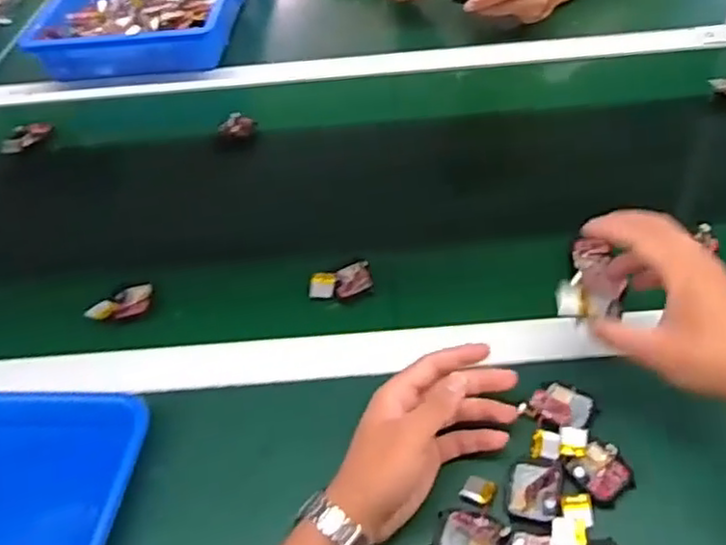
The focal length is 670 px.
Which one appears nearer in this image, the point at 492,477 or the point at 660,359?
the point at 660,359

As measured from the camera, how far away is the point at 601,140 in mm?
800

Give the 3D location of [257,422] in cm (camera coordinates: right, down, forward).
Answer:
(-8.1, 12.0, 57.3)

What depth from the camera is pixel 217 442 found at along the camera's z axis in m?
0.556

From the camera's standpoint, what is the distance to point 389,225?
86.1cm

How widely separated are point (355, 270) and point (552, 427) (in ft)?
0.752

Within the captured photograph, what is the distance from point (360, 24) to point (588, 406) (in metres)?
0.785

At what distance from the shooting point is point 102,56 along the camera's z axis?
88.3 centimetres

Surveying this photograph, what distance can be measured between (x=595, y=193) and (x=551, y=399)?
0.409 meters

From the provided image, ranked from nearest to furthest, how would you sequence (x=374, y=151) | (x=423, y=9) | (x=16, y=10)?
(x=374, y=151) < (x=423, y=9) < (x=16, y=10)

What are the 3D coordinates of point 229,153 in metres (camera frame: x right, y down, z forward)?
(-0.152, -0.143, 0.811)

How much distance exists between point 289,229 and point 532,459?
45.5 centimetres

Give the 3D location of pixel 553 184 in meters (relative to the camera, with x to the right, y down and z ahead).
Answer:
(0.249, -0.115, 0.836)

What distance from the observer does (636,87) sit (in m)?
1.123

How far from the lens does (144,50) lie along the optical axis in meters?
0.873

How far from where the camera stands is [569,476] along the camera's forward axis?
47.1 cm

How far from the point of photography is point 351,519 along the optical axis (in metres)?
0.430

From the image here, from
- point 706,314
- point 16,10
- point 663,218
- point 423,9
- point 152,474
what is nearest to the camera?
point 706,314

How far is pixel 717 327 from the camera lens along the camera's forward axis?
0.391 meters

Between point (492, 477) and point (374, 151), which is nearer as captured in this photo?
point (492, 477)

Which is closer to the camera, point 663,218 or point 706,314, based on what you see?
point 706,314

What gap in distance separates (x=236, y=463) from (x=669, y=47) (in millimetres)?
708

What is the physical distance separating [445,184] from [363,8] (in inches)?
15.33
